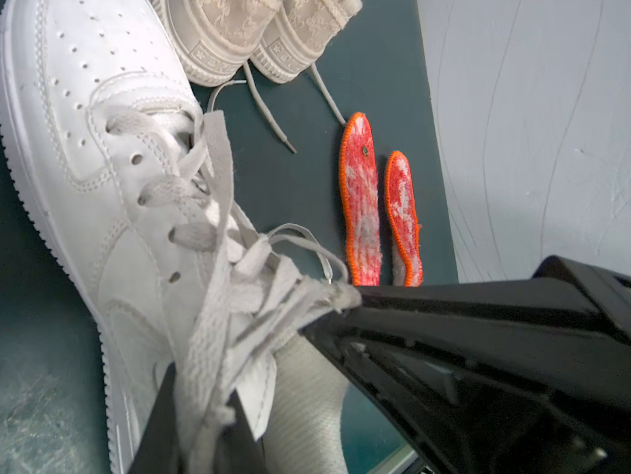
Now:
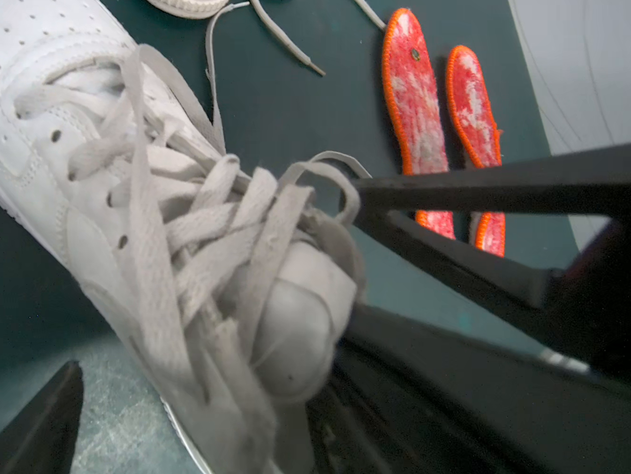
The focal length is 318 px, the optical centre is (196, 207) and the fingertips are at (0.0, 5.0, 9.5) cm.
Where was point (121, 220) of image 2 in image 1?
[178, 256]
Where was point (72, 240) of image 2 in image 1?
[116, 258]
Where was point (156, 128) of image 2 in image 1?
[207, 184]
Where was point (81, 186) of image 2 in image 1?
[149, 213]
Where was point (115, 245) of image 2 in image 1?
[167, 277]
